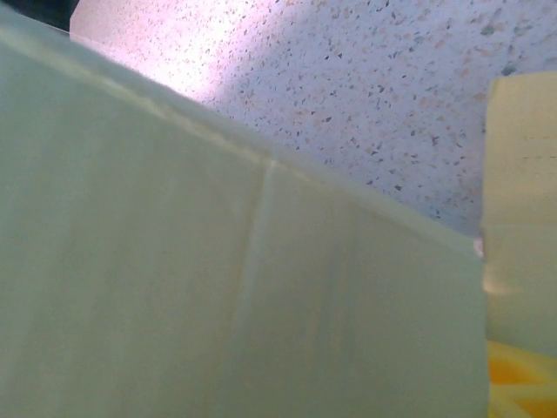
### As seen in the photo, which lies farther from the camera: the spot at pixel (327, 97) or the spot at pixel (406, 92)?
the spot at pixel (327, 97)

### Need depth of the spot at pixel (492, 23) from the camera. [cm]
12 centimetres

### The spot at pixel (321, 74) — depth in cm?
18 centimetres

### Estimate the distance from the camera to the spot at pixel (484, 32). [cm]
12 centimetres

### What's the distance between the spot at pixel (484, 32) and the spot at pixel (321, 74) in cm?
8 centimetres

